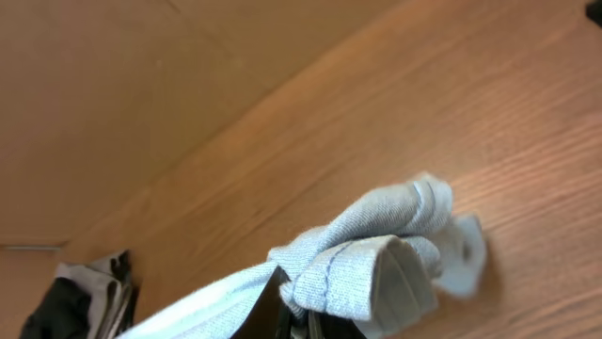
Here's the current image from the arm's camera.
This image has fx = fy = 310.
point (163, 14) vs point (242, 133), which is further away

point (242, 133)

How much depth separates point (425, 148) from point (230, 104)?

230 mm

Point (163, 14) to point (484, 97), how far?

509 mm

